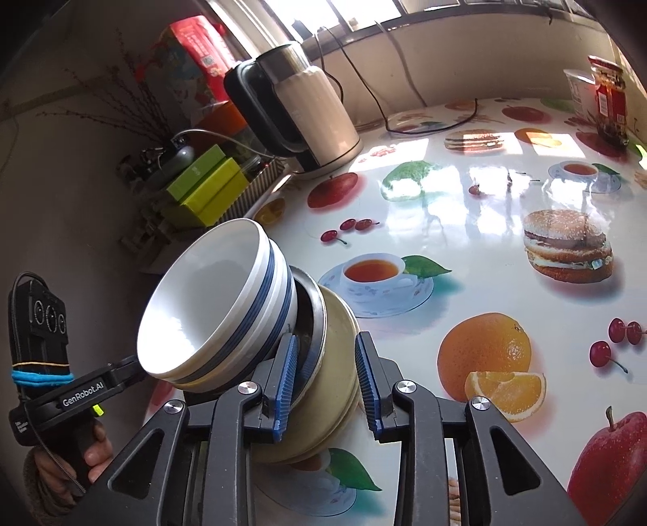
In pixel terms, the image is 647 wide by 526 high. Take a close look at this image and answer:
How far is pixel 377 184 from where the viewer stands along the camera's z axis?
0.986 feet

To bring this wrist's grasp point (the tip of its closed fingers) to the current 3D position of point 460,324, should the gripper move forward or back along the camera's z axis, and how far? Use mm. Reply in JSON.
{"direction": "forward", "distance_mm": 21}

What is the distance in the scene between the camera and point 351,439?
0.455 ft

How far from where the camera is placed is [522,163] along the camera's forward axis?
0.648 feet

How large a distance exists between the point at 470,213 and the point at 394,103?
45.0 centimetres

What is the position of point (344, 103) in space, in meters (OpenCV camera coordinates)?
(0.054, -0.434, 0.519)

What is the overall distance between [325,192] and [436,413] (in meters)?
0.335

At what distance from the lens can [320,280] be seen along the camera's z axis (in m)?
0.246

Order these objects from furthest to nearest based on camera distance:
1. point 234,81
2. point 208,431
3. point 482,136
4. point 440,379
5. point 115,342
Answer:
point 115,342
point 482,136
point 234,81
point 440,379
point 208,431

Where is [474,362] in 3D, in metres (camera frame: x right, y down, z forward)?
(0.096, 0.055, 0.130)

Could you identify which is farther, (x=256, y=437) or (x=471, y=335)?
(x=471, y=335)

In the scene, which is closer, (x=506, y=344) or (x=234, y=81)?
(x=506, y=344)

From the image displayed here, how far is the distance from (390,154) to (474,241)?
0.737ft

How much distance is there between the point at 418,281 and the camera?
0.622 feet

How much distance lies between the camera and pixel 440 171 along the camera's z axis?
0.850ft

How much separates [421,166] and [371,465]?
321 mm

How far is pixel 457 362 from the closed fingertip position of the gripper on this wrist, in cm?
8.7

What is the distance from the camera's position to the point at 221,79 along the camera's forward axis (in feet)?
1.432

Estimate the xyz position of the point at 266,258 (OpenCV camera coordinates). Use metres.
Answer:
(-0.027, -0.008, 0.116)

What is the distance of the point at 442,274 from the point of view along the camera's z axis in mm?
181

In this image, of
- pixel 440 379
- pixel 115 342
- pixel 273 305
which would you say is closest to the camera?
pixel 273 305

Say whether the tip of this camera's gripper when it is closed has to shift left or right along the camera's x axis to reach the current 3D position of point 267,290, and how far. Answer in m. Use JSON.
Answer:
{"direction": "left", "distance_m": 0.026}

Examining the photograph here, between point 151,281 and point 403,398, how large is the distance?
43.63 inches

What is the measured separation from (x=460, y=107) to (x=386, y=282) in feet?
1.409

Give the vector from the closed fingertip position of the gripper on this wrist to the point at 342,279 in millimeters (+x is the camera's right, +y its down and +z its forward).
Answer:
(17, -33, 103)

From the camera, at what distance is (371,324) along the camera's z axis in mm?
188

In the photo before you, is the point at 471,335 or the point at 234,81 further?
the point at 234,81
